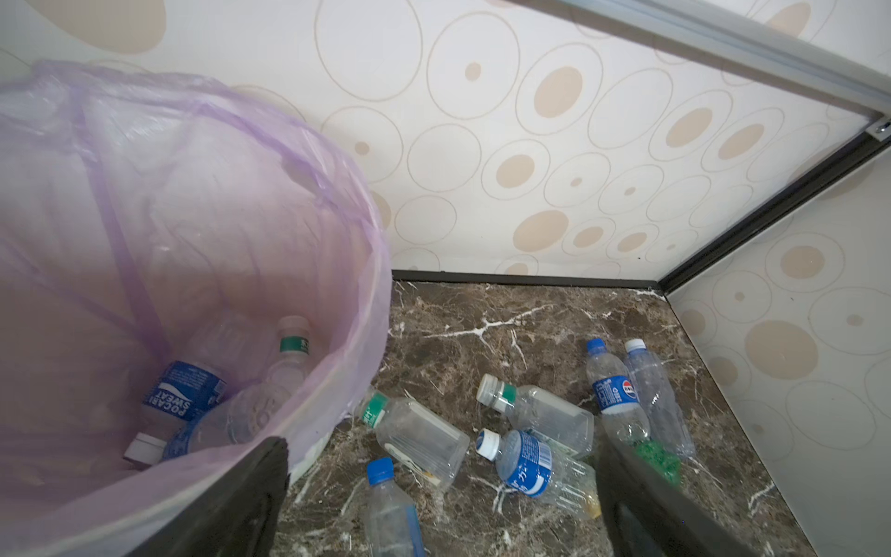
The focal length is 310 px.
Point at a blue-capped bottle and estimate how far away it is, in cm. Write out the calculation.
Location: (623, 416)
Edge pixels: (595, 399), (632, 383)
Apparent size = sqrt((632 - 595)^2 + (399 - 383)^2) = 40 px
Real size ≈ 6.1 cm
Distance from the camera = focal length * real size / apparent size = 310 * 6.1 / 40 = 47.3 cm
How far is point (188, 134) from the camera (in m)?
0.248
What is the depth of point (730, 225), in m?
0.653
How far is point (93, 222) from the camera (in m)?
0.252
